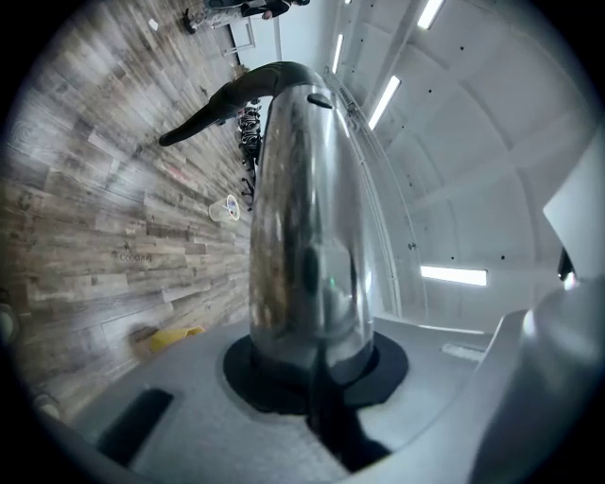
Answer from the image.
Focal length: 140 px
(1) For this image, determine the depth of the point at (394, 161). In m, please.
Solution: about 2.92 m
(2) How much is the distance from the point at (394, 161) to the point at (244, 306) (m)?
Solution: about 4.19 m
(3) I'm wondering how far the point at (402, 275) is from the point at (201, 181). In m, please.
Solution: about 4.15 m
